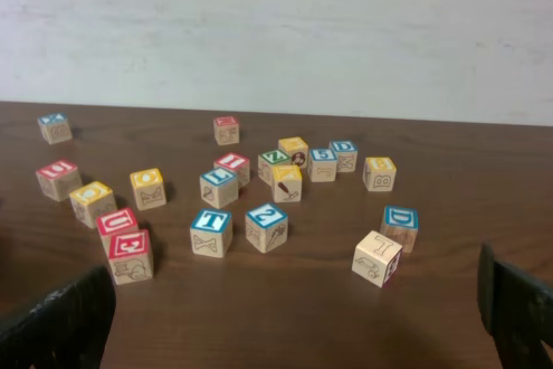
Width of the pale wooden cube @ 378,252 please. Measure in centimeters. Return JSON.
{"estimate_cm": 3.7}
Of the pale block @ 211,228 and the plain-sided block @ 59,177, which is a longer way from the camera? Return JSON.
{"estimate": "plain-sided block"}
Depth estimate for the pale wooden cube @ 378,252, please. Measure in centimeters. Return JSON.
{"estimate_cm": 30.5}
